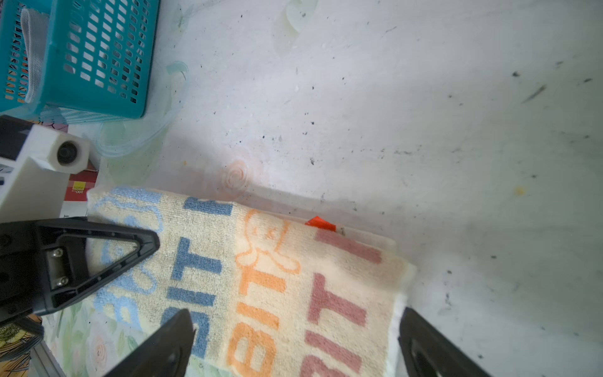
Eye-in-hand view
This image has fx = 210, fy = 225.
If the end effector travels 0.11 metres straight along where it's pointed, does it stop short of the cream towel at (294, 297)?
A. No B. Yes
A

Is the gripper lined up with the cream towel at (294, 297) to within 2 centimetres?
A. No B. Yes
A

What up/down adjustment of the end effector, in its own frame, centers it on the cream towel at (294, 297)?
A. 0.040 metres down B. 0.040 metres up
A

